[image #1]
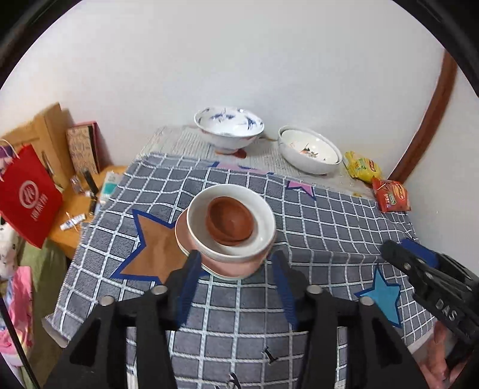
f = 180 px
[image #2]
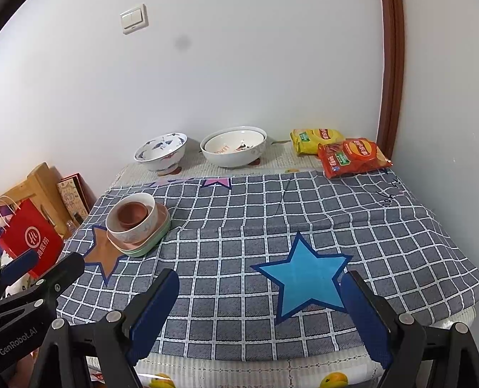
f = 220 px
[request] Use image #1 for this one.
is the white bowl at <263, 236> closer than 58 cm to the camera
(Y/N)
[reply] Y.
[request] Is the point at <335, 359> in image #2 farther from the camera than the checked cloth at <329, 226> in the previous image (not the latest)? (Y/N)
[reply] N.
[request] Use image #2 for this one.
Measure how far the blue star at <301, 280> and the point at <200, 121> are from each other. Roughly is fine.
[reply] 59 cm.
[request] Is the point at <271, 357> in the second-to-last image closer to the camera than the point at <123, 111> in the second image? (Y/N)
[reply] Y.
